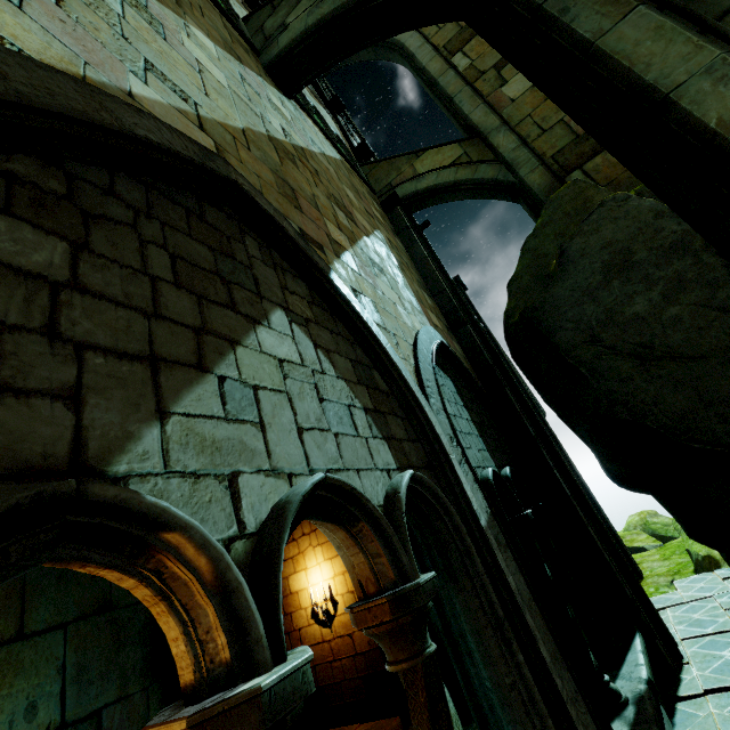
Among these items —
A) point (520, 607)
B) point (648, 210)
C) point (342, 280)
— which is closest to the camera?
point (520, 607)

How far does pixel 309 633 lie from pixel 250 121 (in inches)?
390

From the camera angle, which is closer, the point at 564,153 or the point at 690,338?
the point at 690,338

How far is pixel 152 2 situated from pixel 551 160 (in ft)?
24.5

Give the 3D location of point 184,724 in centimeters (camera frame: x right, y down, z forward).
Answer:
(-43, 86, 87)

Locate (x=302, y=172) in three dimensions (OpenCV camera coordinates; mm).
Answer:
(-806, -2493, 4734)

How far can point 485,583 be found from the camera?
247 centimetres

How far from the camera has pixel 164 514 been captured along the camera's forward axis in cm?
101

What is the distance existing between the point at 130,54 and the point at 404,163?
8.69m

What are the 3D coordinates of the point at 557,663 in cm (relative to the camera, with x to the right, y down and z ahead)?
(143, 222, 271)

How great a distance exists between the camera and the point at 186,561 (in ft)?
3.47

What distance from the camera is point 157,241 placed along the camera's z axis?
70.4 inches

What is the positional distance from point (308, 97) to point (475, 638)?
1178 cm

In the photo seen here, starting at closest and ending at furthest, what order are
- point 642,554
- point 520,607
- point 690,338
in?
point 520,607
point 690,338
point 642,554

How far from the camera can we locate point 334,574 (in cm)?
841

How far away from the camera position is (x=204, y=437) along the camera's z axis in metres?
1.40

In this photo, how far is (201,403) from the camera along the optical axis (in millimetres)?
1479

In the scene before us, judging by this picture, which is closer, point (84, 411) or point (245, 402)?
point (84, 411)

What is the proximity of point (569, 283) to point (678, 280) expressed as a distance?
1238 mm

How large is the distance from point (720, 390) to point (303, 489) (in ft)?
15.4

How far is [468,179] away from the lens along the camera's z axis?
8.82 m

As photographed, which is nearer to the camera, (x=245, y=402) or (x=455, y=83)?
(x=245, y=402)

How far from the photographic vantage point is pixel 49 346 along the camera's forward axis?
3.70ft
